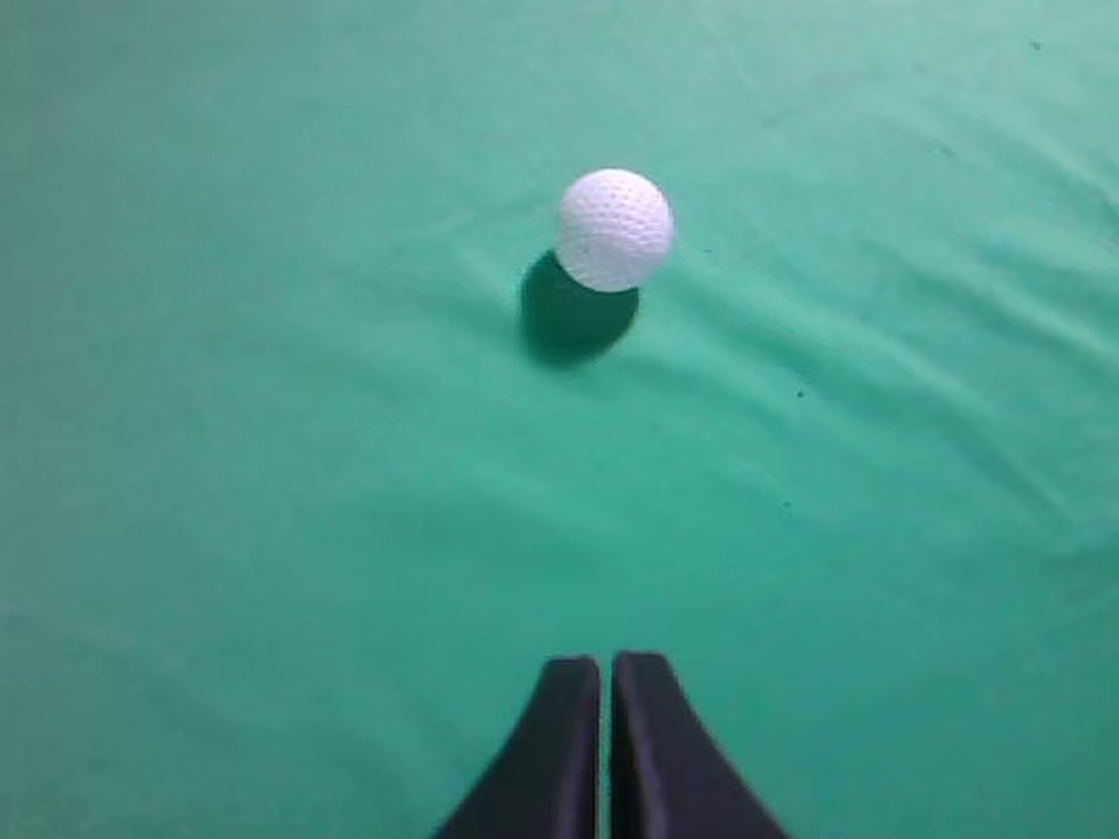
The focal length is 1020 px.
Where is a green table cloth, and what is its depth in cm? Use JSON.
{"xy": [907, 463], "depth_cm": 35.5}
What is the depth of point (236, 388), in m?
0.33
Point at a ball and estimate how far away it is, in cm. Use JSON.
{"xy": [616, 219], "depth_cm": 33.1}
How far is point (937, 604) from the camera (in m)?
0.34
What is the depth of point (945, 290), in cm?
38.5
